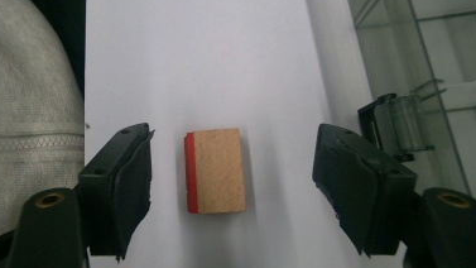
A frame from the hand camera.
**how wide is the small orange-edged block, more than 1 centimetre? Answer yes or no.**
Yes

